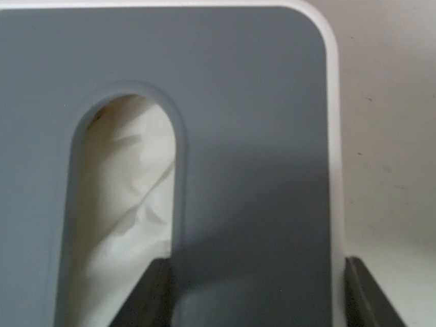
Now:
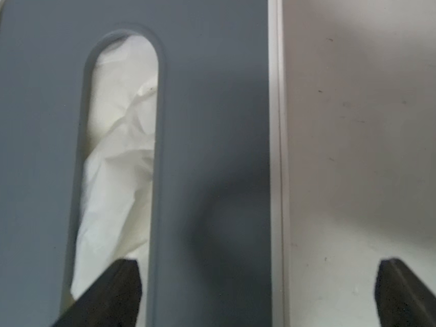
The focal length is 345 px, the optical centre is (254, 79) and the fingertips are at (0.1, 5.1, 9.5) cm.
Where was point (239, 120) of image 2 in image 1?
[289, 211]
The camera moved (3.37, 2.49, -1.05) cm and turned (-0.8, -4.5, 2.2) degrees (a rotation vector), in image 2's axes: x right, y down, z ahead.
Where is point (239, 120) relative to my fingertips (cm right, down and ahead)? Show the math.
In image 1: (289, 211)
Lens distortion: small
Without the rotation = (289, 211) rotated by (0.8, 4.5, -2.2) degrees = (321, 205)
Parallax in y = 205 − 120 = 85 px
Pixels from centre = 205 − 79 = 126 px
Depth = (focal length × move down − pixels from centre × move ahead) / parallax = (345 × 2.49 − 126 × (-1.05)) / 85 = (859.05 − (-132.3)) / 85 = 991.35 / 85 = 11.7 cm
Right of the camera = (x − centre x) × depth / focal length = (239 − 254) × 11.7 / 345 = -0.5 cm
Down from the camera = (y − centre y) × depth / focal length = (120 − 79) × 11.7 / 345 = 1.4 cm
From the fingertips = (right, down, depth) − fingertips = (-0.5, 1.4, 11.7) − (0.1, 5.1, 9.5) = (-0.6, -3.7, 2.2) cm
If I closed now, would that point be between the fingertips? no
